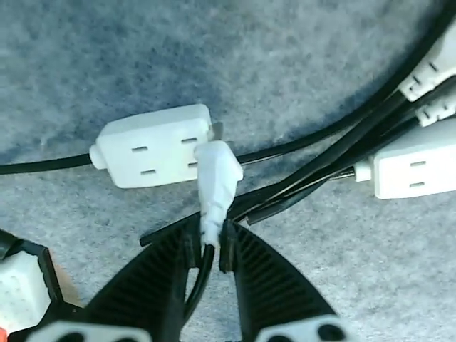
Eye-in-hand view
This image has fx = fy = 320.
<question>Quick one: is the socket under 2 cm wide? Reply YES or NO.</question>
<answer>NO</answer>
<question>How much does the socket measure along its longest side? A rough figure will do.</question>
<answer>~6 cm</answer>
